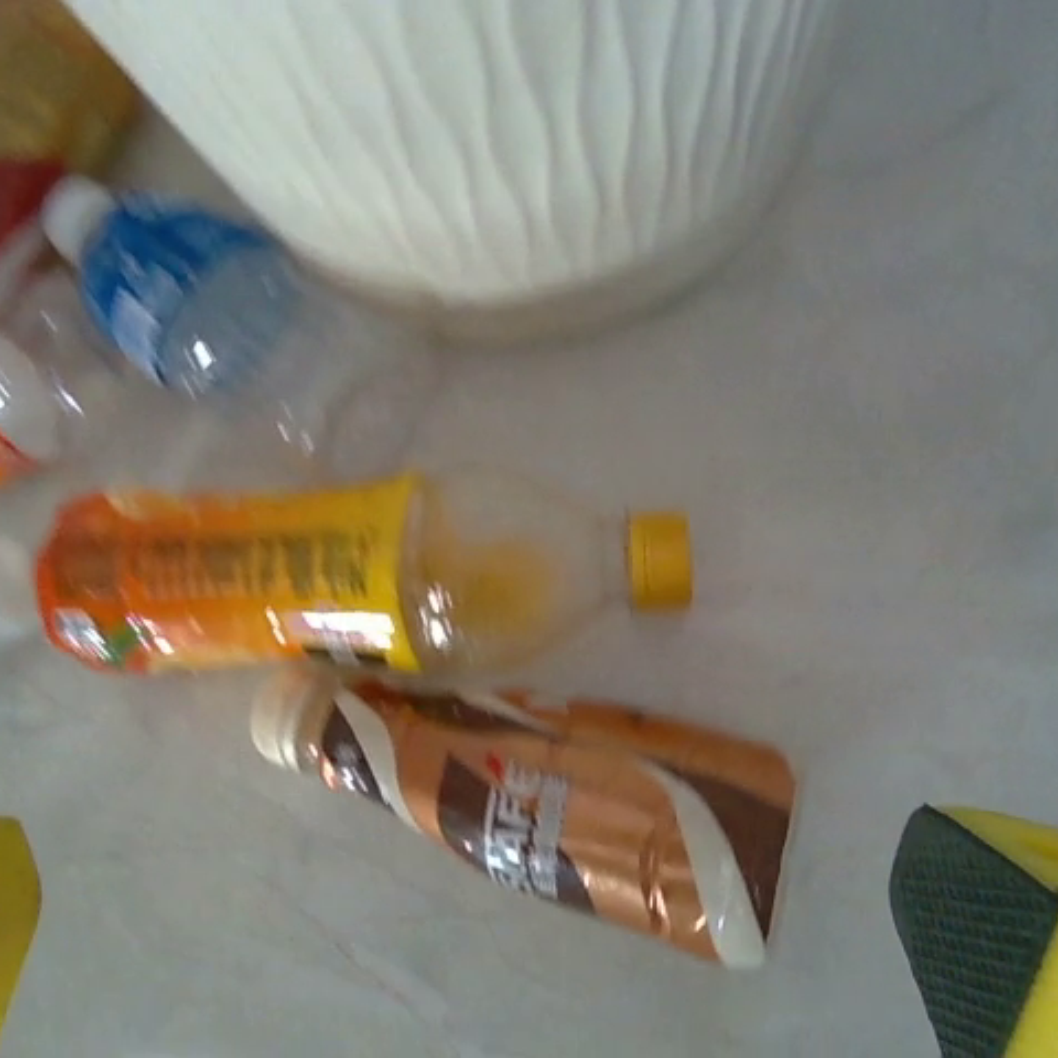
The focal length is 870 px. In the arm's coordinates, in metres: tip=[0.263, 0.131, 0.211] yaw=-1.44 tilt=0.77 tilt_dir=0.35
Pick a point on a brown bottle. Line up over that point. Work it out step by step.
Brown bottle: at (556, 799)
Going straight down, the gripper lands at: (570, 817)
Gap right in the image ≈ -0.004 m
Gap up in the image ≈ 0.005 m
Image right, in the arm's axes = (cos(yaw), sin(yaw)) = (cos(-1.44), sin(-1.44)) = (0.130, -0.991)
Image up, in the arm's axes = (-sin(yaw), cos(yaw)) = (0.991, 0.130)
Move = gap right × image right + gap up × image up = -0.004 × (0.130, -0.991) + 0.005 × (0.991, 0.130) = (0.004, 0.005) m
New position = tip + move = (0.263, 0.131) + (0.004, 0.005) = (0.267, 0.136) m
Distance to move = √(0.004² + 0.005²) = 0.006 m
Lined up to begin with (within 0.02 m)? 0.006 < 0.02, so yes
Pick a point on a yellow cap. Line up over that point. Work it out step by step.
Yellow cap: at (660, 538)
Going straight down, the gripper lands at: (570, 817)
Gap right in the image ≈ 0.027 m
Gap up in the image ≈ 0.076 m
Image right, in the arm's axes = (cos(yaw), sin(yaw)) = (cos(-1.44), sin(-1.44)) = (0.130, -0.991)
Image up, in the arm's axes = (-sin(yaw), cos(yaw)) = (0.991, 0.130)
Move = gap right × image right + gap up × image up = 0.027 × (0.130, -0.991) + 0.076 × (0.991, 0.130) = (0.079, -0.017) m
New position = tip + move = (0.263, 0.131) + (0.079, -0.017) = (0.342, 0.114) m
Distance to move = √(0.079² + (-0.017)²) = 0.081 m
Lined up to begin with (within 0.02 m)? 0.081 ≥ 0.02, so no
